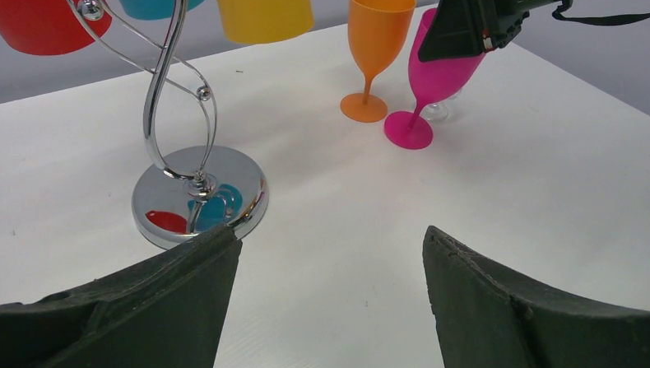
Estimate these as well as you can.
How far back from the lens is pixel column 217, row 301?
12.6 centimeters
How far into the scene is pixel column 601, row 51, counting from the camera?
66.0 centimeters
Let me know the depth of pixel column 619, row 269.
39.1 centimeters
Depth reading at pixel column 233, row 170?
43.1 centimeters
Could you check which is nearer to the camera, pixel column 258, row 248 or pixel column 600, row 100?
pixel column 258, row 248
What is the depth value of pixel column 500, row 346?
7.2 centimeters
